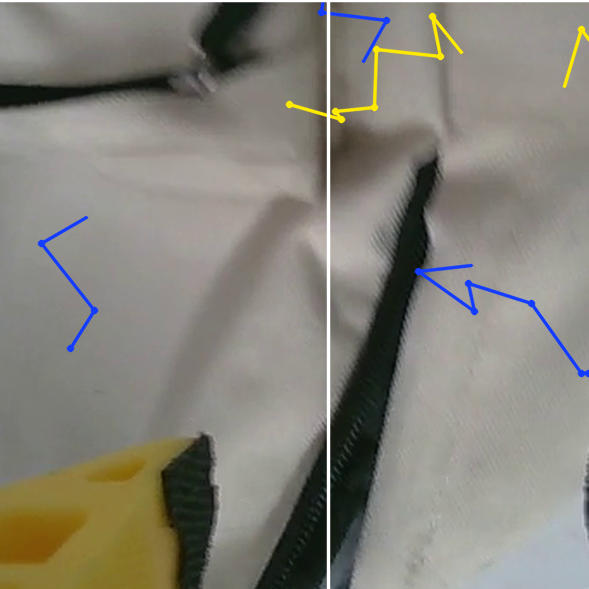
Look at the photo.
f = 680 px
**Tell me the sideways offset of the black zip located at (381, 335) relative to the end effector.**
0.2 inches left.

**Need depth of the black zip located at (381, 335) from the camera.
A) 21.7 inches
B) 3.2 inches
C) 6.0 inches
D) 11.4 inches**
C)

